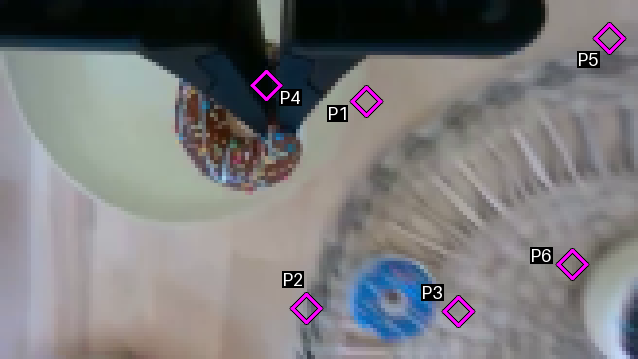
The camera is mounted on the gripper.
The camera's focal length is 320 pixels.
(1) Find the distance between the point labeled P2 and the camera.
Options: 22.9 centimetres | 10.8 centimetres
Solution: 22.9 centimetres
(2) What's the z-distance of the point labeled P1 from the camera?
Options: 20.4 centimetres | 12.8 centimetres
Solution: 20.4 centimetres
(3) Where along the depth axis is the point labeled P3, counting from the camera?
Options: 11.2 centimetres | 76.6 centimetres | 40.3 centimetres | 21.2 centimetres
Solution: 21.2 centimetres
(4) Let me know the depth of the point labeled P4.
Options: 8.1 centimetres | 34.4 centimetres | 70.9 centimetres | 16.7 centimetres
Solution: 8.1 centimetres
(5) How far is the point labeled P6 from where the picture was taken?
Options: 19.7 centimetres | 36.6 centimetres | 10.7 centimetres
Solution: 19.7 centimetres
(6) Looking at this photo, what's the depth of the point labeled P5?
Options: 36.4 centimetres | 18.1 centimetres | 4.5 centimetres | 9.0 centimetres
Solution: 18.1 centimetres
